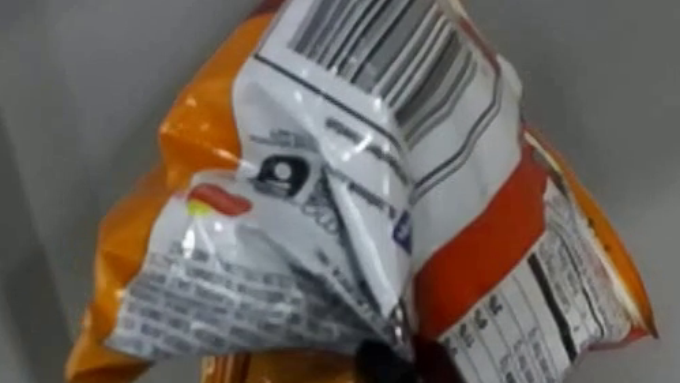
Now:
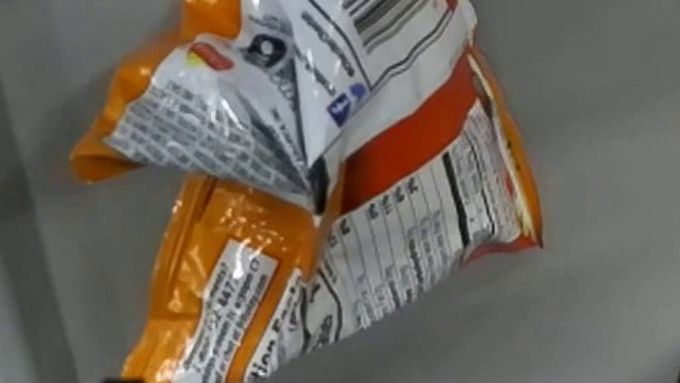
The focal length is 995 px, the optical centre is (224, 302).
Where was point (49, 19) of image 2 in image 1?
[52, 54]
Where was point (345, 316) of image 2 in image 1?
moved
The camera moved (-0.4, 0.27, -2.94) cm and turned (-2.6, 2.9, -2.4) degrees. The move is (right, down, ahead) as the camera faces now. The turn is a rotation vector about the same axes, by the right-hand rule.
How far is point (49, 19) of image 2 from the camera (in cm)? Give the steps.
Match in image 1: (52, 54)
Lens distortion: small
Corrected for the turn = (52, 54) rotated by (2.6, -2.9, 2.4) degrees = (9, -6)
Shift in x = 9 − 49 = -40 px
Pixels from centre = 9 − 224 = -215 px
Depth = (focal length × move right − pixels from centre × move ahead) ÷ shift = (995 × (-0.4) − (-215) × (-2.94)) ÷ (-40) = (-398 − 632.1) ÷ (-40) = -1030.1 ÷ (-40) = 25.8 cm
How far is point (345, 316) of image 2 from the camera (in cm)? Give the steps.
Match in image 1: it moved, so can't triangulate
Depth by eye ≈ 24.4 cm
